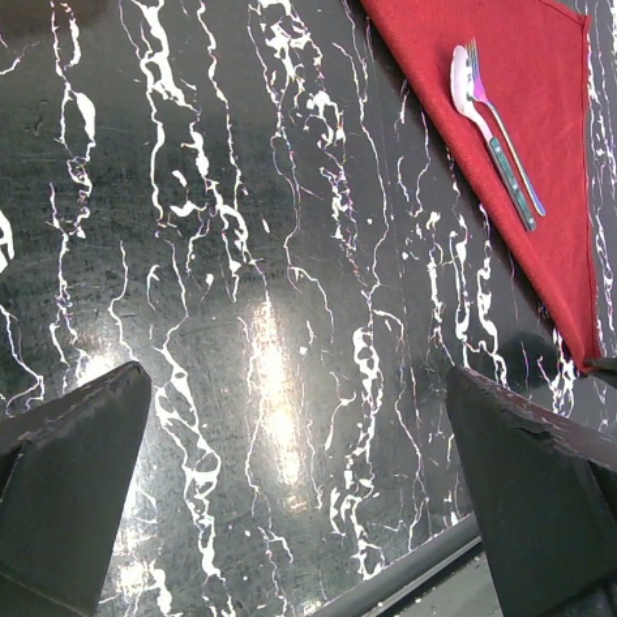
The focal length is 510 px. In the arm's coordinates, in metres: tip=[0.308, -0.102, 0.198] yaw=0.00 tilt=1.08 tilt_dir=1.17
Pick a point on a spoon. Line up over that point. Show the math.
Spoon: at (459, 68)
Where the gripper would land: (116, 361)
Gap right in the picture ≈ 0.290 m
Gap up in the picture ≈ 0.271 m
Picture right, in the arm's axes = (cos(yaw), sin(yaw)) = (cos(0.00), sin(0.00)) = (1.000, 0.000)
Picture up, in the arm's axes = (-sin(yaw), cos(yaw)) = (0.000, 1.000)
Move = gap right × picture right + gap up × picture up = 0.290 × (1.000, 0.000) + 0.271 × (0.000, 1.000) = (0.290, 0.271) m
Target = tip + move = (0.308, -0.102) + (0.290, 0.271) = (0.598, 0.169) m
Distance to move = √(0.290² + 0.271²) = 0.397 m
Lined up already (within 0.02 m)? 0.397 ≥ 0.02, so no
